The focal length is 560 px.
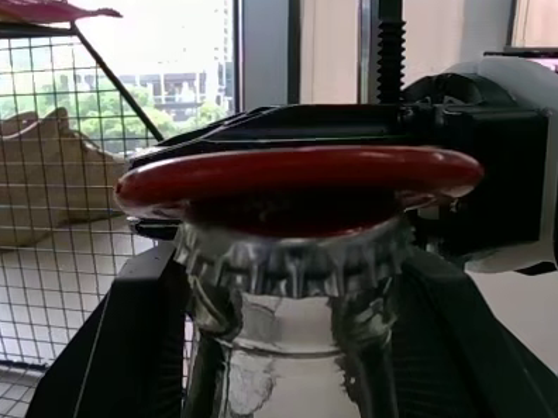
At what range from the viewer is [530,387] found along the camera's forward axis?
65 millimetres

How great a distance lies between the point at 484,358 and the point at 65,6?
0.812 ft

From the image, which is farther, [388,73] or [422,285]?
[388,73]

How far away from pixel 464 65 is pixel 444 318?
0.11 m

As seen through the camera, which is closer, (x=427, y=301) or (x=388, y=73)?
(x=427, y=301)

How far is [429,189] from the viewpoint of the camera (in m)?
0.07

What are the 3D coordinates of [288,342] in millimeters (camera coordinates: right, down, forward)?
(1, 18, 76)

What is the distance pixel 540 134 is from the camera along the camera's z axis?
140 millimetres

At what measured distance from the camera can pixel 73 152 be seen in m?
0.59

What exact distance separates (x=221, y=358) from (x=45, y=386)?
26 mm

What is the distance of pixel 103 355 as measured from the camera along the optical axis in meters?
0.07

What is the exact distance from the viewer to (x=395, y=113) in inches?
5.60

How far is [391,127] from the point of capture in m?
0.14

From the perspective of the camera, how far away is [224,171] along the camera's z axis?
0.06m

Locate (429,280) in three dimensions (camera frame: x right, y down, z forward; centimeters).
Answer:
(2.1, 1.0, 8.2)

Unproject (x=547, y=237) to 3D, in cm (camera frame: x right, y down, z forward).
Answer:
(6.5, 0.7, 14.1)

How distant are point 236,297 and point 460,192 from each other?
3.1cm

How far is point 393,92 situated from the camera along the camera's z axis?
157 mm

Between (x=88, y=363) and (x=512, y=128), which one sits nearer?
(x=88, y=363)

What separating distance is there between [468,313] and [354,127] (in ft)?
0.23

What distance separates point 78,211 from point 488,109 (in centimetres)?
54.0
